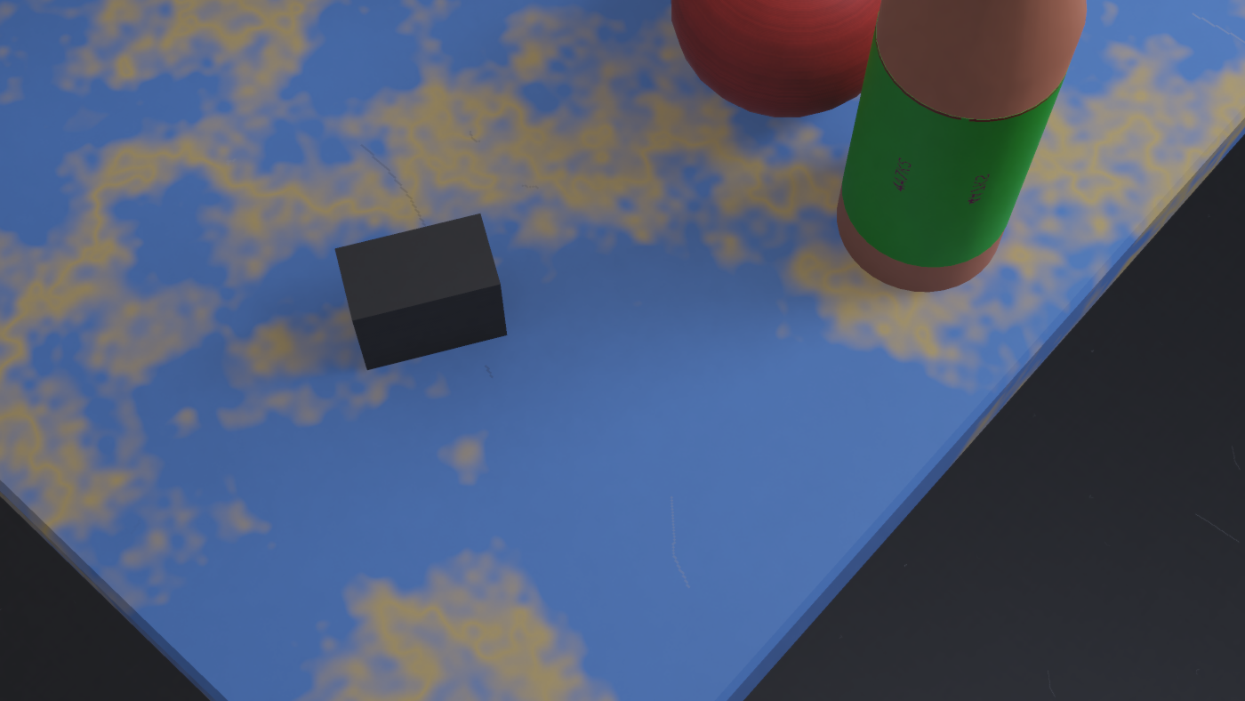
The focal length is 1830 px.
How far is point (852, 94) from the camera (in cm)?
51.1
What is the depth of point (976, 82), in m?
0.417
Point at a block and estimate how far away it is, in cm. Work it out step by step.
Location: (422, 291)
Opposite edges: (350, 309), (496, 272)
Size in the image = √((496 - 350)² + (309 - 272)²) = 151 px
True size ≈ 3.9 cm
Distance = focal length × true size / size in the image = 1830 × 3.9 / 151 = 47.3 cm
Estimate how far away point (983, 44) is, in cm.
41.0
